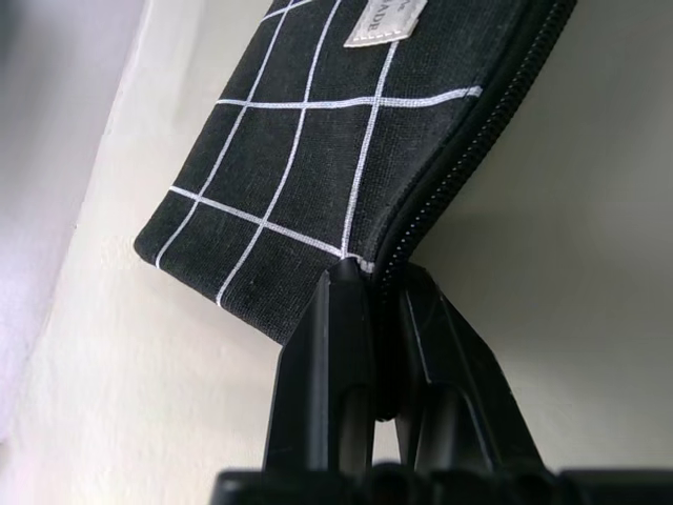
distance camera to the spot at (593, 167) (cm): 9.0
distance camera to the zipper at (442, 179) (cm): 8.0
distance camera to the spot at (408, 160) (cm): 9.1
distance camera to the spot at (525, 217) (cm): 9.3
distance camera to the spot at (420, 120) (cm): 9.3
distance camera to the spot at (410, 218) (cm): 8.0
